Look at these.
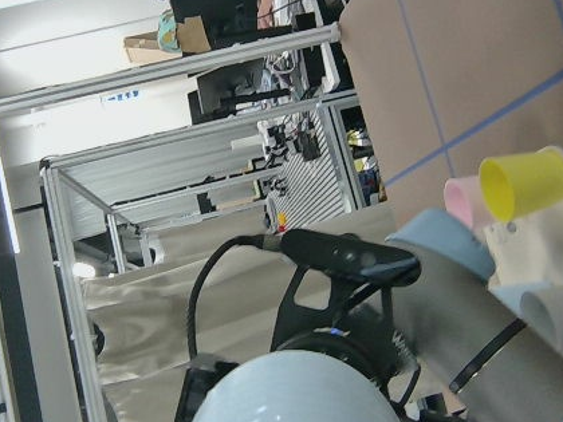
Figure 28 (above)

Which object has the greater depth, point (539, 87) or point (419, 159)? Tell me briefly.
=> Checking point (539, 87) against point (419, 159), the farther from the camera turns out to be point (419, 159).
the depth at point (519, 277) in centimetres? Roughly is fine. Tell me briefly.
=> Looking through the camera, point (519, 277) is about 91 centimetres away.
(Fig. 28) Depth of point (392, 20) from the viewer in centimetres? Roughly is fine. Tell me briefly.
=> The estimated depth of point (392, 20) from the camera is 113 centimetres.
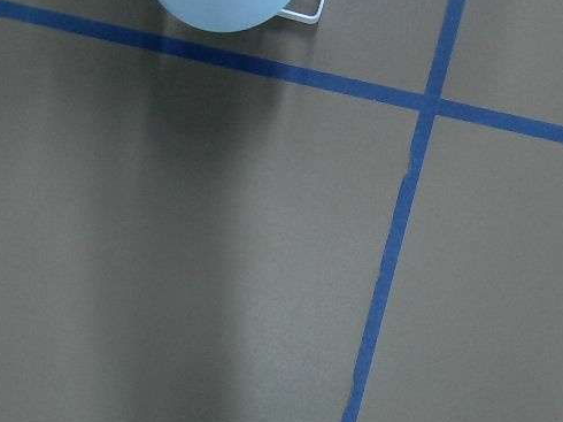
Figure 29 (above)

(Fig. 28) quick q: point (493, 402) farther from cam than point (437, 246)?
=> nope
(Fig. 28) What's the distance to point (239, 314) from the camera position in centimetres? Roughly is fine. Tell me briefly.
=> The distance from the camera to point (239, 314) is 194 centimetres.
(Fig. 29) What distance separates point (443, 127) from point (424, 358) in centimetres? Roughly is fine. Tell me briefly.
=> A straight line from point (443, 127) to point (424, 358) would be 15 centimetres long.
